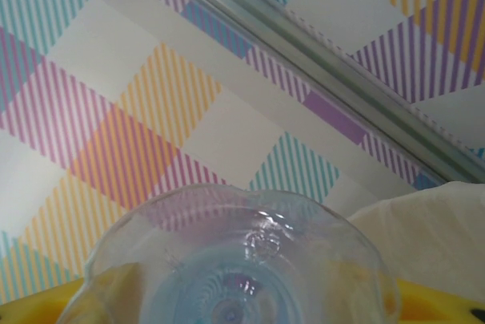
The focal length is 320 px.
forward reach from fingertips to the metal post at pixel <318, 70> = 11.5 inches.
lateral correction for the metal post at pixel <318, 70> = Right.
